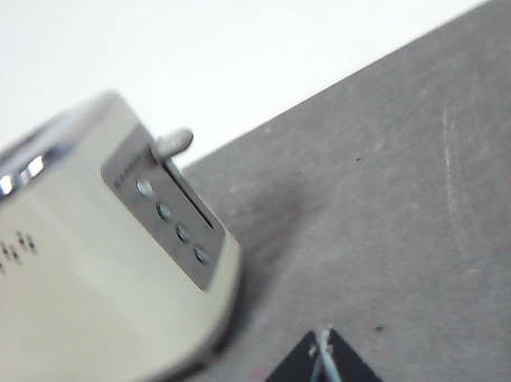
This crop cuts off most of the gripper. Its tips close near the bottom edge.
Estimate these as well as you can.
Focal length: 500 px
The lateral correction needed for the toaster seen at (101, 270) is to the left.
